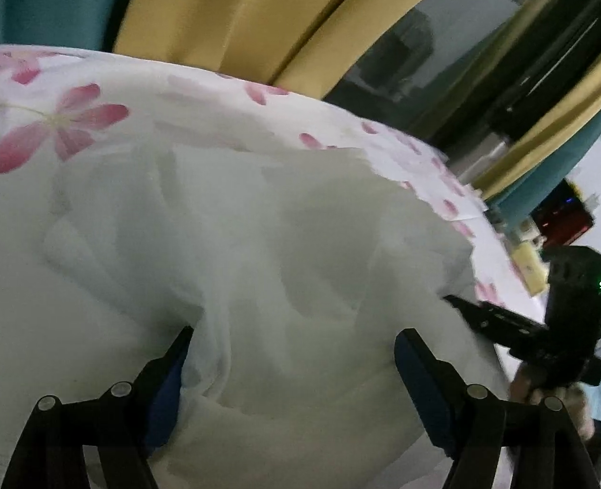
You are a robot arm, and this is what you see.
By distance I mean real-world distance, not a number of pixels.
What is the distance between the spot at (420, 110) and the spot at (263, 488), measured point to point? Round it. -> 1.19 m
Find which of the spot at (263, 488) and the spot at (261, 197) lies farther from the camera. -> the spot at (261, 197)
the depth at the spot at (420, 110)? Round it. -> 0.99 m
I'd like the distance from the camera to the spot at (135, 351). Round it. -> 0.09 m
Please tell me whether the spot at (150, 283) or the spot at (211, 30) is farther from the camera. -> the spot at (211, 30)
